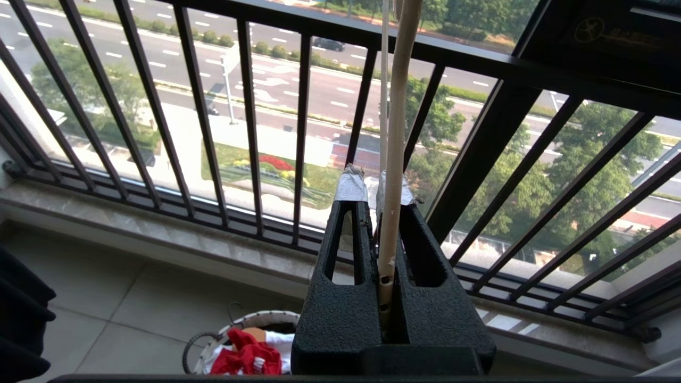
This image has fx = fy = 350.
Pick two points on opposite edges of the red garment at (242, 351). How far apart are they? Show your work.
True span ≈ 15.3 cm
Edges: (221, 351), (278, 352)
Apparent span = √((278 − 221)² + (352 − 351)²) = 57 px
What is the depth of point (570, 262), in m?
1.015
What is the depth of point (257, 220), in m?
1.117
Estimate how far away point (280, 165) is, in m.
0.946
